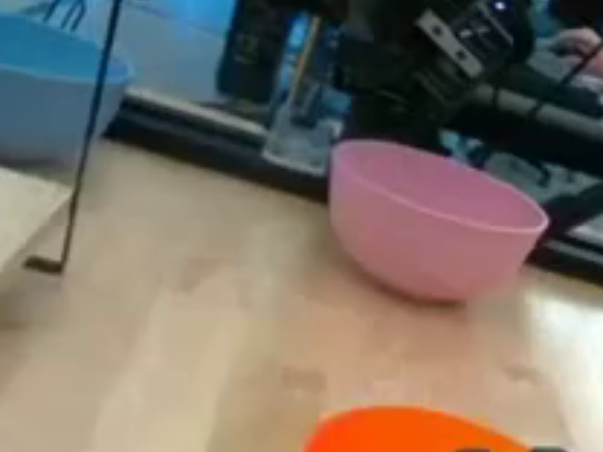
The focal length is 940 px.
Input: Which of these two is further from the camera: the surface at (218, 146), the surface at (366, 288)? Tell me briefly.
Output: I'd go with the surface at (218, 146).
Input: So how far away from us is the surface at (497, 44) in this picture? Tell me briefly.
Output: Roughly 567 mm.
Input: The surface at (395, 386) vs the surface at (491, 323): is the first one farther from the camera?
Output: no
